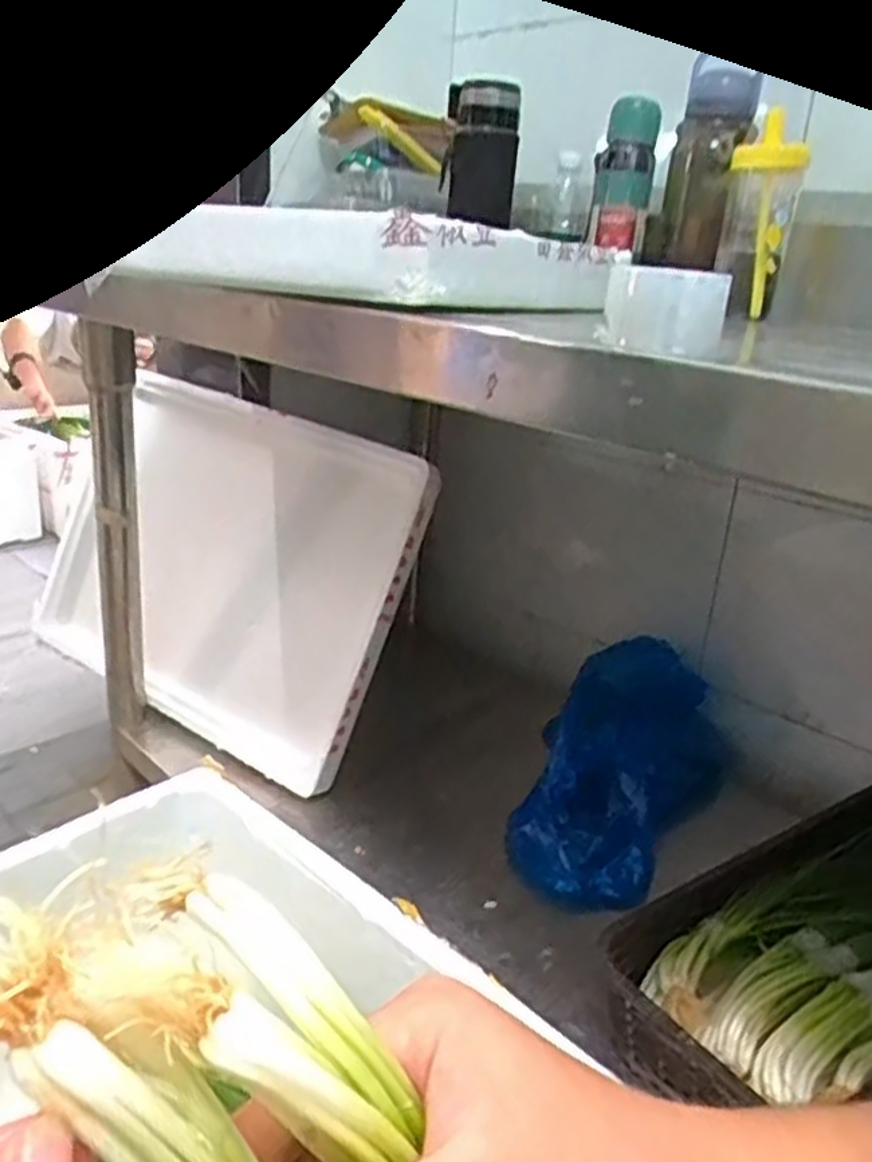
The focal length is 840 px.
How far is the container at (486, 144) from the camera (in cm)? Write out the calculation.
Edge pixels: (488, 79), (478, 223)
True size ≈ 16.9 cm
Size in the image = √((488 − 478)² + (223 − 79)²) = 144 px
Depth = focal length × true size ÷ size in the image = 840 × 16.9 ÷ 144 = 98.6 cm
